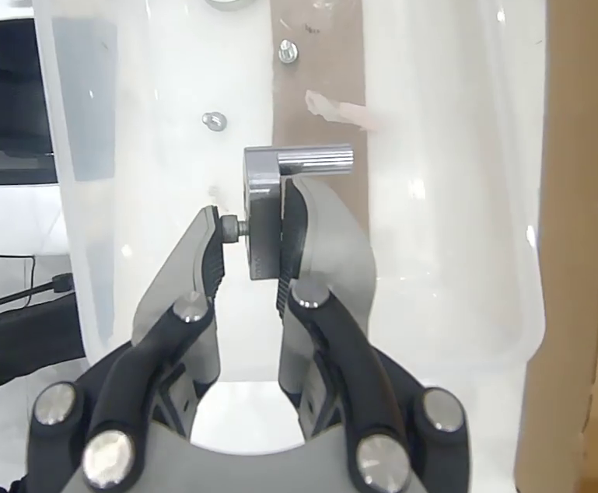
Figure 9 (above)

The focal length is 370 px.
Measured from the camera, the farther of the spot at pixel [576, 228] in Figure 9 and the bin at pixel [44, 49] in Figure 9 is the spot at pixel [576, 228] in Figure 9.
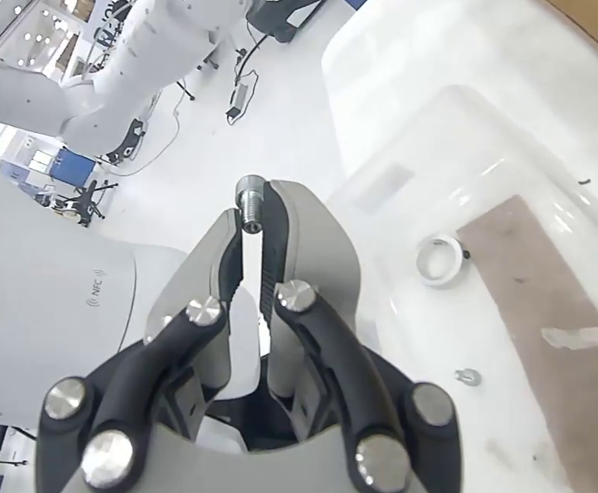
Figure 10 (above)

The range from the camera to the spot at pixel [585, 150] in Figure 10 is thirty-one centimetres.
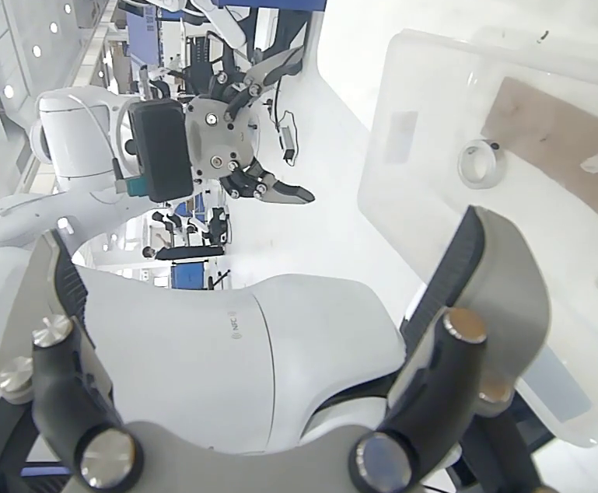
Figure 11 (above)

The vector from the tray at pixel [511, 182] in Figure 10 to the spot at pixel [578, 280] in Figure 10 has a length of ten centimetres.
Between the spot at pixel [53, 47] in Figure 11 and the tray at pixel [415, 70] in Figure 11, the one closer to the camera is the tray at pixel [415, 70] in Figure 11.
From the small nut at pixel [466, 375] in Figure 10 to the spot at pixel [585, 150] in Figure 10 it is twenty centimetres.
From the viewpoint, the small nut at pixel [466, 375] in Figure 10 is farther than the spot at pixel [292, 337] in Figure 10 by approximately twenty-three centimetres.
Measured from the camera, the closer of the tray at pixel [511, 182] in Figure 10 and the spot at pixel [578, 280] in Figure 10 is the spot at pixel [578, 280] in Figure 10.
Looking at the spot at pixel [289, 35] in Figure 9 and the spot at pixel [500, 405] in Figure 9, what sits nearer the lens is the spot at pixel [289, 35] in Figure 9.
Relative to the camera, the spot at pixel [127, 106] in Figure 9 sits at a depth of twenty-four centimetres.
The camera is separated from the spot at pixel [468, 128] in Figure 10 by thirty-four centimetres.
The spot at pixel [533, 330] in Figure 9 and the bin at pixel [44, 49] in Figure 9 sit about twenty-four centimetres from each other.
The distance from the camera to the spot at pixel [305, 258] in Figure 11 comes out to two hundred fifty-six centimetres.
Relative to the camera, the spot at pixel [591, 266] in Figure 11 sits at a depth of thirty-two centimetres.
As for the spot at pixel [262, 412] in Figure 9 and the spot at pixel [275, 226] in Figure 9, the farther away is the spot at pixel [262, 412] in Figure 9.
